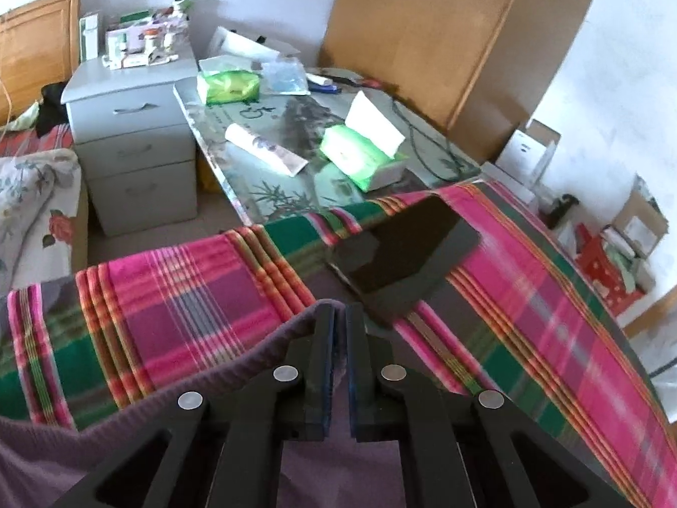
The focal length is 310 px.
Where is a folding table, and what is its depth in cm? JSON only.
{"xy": [265, 193], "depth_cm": 47.0}
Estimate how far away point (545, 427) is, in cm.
18.6
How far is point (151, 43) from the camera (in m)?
0.698
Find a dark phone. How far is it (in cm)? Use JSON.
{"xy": [405, 258], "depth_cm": 26.1}
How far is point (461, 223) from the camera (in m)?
0.314
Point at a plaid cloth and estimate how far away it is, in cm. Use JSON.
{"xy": [169, 288], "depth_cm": 19.4}
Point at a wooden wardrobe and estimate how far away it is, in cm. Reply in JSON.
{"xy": [445, 12], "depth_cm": 73.6}
